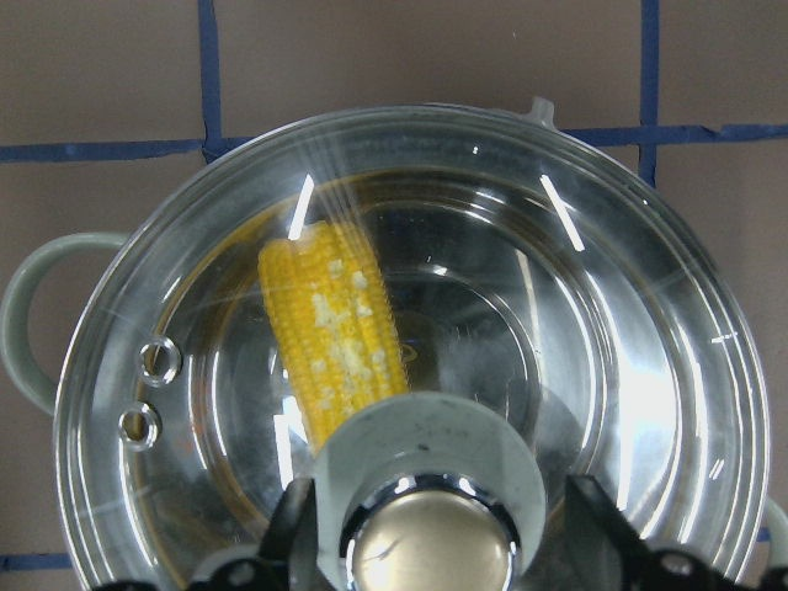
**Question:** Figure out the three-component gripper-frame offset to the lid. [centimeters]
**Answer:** right: 6.7 cm, up: 4.0 cm and forward: 7.8 cm

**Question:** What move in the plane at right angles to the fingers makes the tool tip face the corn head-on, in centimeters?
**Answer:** left: 3.9 cm and up: 4.1 cm

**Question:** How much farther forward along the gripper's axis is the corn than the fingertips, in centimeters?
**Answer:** 7.5 cm

